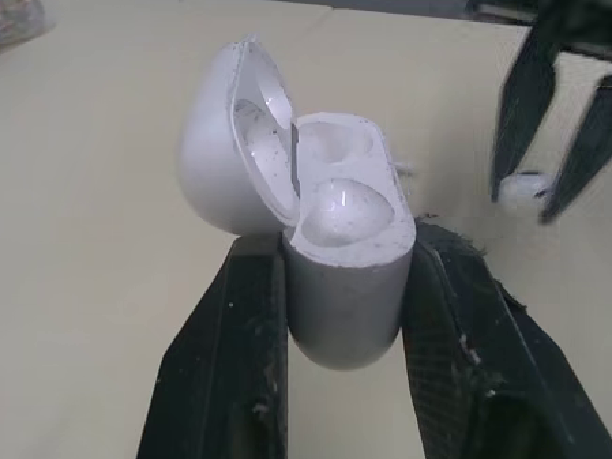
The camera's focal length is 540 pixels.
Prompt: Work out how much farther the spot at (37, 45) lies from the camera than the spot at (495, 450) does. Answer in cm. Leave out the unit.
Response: 44.9

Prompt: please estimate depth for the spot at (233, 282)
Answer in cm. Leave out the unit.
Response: 7.2

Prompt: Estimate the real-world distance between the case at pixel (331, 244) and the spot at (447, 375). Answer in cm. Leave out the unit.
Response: 2.4

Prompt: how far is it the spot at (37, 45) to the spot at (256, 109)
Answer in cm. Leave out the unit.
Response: 51.6

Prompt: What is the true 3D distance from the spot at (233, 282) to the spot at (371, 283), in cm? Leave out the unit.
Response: 2.0

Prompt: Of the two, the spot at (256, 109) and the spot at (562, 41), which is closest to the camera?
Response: spot at (256, 109)

